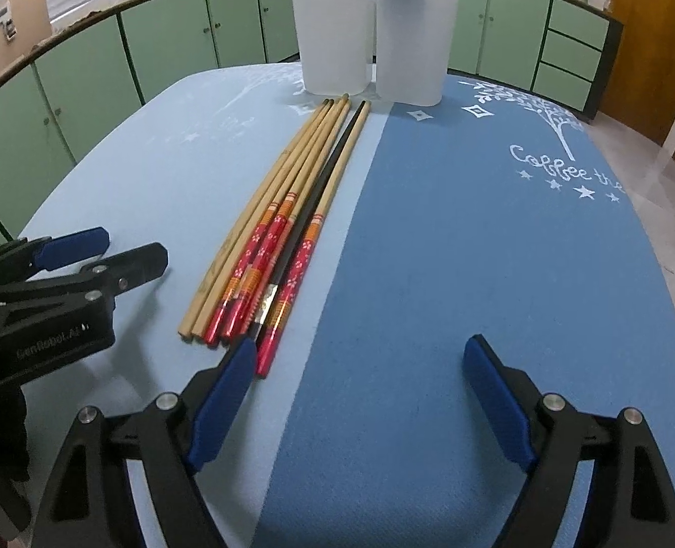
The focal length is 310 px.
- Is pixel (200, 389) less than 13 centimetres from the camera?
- yes
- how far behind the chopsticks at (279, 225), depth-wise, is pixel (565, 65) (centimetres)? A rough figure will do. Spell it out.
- ninety-six centimetres
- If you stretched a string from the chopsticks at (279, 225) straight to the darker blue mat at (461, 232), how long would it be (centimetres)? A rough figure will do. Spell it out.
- ten centimetres
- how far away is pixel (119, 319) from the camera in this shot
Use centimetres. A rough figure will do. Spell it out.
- fourteen centimetres
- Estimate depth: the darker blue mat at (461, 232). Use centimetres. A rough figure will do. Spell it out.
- sixteen centimetres
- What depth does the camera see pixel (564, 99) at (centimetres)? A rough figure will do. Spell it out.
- one hundred twenty-nine centimetres
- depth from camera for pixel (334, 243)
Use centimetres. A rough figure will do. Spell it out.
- sixteen centimetres
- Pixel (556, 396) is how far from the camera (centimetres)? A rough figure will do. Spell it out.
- seven centimetres
